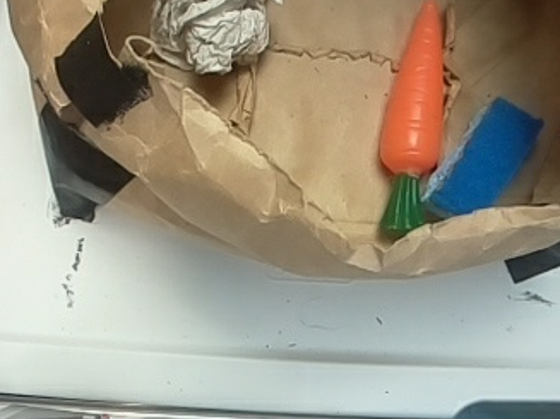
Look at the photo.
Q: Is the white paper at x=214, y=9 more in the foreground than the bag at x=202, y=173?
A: No.
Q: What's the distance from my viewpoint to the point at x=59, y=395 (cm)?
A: 27 cm.
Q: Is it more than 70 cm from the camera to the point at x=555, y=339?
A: No.
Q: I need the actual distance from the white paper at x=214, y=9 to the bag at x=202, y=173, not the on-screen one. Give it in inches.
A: 5 in.
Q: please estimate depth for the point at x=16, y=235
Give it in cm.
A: 29 cm.
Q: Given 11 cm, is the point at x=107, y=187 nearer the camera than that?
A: No.
